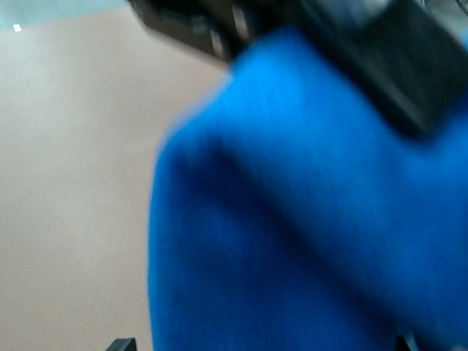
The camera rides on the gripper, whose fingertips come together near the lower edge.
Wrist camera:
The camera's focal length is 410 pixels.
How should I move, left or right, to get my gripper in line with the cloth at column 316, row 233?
Right
